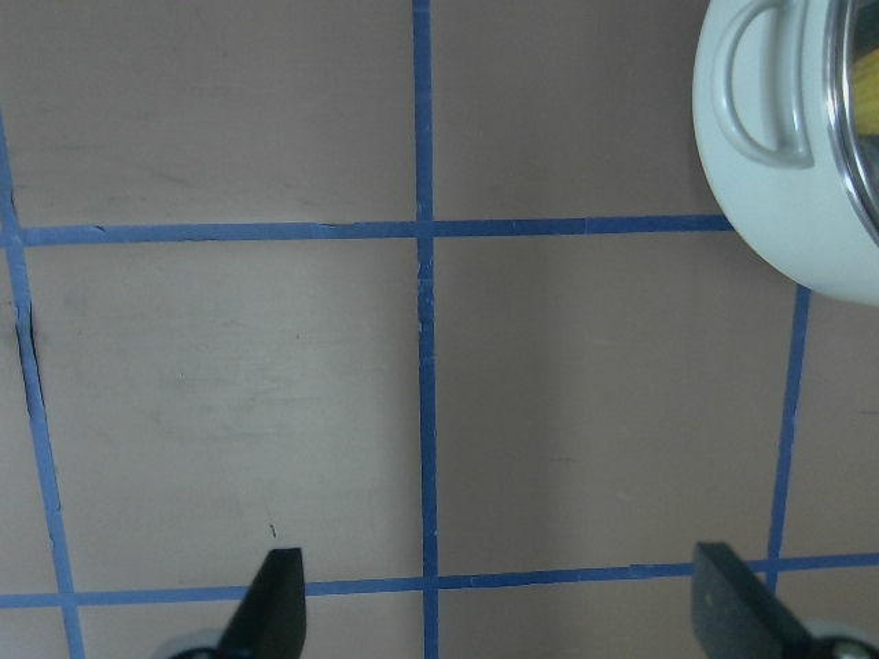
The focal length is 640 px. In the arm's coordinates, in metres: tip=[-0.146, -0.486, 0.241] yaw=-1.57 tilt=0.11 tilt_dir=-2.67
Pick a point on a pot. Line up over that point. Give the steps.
Pot: at (782, 205)
Where the gripper would land: (444, 347)
Gap right in the image ≈ 0.154 m
Gap up in the image ≈ 0.086 m
Image right, in the arm's axes = (cos(yaw), sin(yaw)) = (cos(-1.57), sin(-1.57)) = (0.001, -1.000)
Image up, in the arm's axes = (-sin(yaw), cos(yaw)) = (1.000, 0.001)
Move = gap right × image right + gap up × image up = 0.154 × (0.001, -1.000) + 0.086 × (1.000, 0.001) = (0.086, -0.154) m
Goal = tip + move = (-0.146, -0.486) + (0.086, -0.154) = (-0.060, -0.640) m
Length of the move = √(0.086² + (-0.154)²) = 0.176 m
Lined up to begin with (within 0.02 m)? 0.176 ≥ 0.02, so no
